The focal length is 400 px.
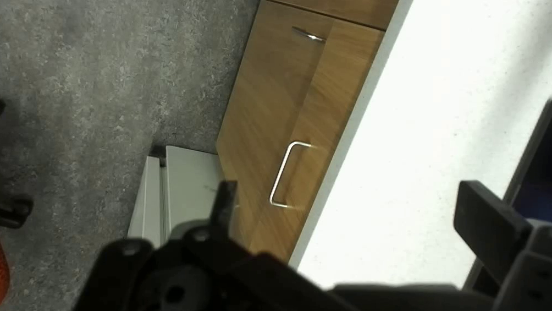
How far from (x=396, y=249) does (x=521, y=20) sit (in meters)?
0.302

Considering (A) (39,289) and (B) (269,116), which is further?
(A) (39,289)

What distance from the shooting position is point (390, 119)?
1.507 feet

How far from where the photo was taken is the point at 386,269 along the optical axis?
536mm

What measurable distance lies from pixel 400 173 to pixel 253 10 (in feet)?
2.896

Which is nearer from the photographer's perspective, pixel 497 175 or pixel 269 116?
pixel 497 175

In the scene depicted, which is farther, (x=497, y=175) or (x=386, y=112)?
(x=497, y=175)

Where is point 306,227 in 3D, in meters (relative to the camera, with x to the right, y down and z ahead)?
(0.039, 0.092, 0.523)

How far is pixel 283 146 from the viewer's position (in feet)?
2.258

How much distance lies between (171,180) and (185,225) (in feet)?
0.735

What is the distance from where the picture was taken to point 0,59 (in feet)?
3.614

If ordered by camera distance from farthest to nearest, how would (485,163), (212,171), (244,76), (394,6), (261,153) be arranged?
(212,171) → (244,76) → (261,153) → (485,163) → (394,6)

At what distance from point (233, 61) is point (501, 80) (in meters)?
0.912

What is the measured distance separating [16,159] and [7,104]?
17.7 centimetres

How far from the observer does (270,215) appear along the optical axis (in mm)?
648

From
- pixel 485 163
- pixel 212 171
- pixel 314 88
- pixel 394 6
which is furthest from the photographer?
pixel 212 171

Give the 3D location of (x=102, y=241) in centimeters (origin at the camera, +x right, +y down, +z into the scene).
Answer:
(-61.0, 30.3, 141.5)

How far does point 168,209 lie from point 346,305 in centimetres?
92.3

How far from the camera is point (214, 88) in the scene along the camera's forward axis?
1.279 meters

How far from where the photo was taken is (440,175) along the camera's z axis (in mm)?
498

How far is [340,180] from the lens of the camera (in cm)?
48.0

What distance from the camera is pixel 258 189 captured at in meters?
0.758

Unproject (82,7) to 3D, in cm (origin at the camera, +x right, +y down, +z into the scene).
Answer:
(-53.7, -41.1, 109.6)
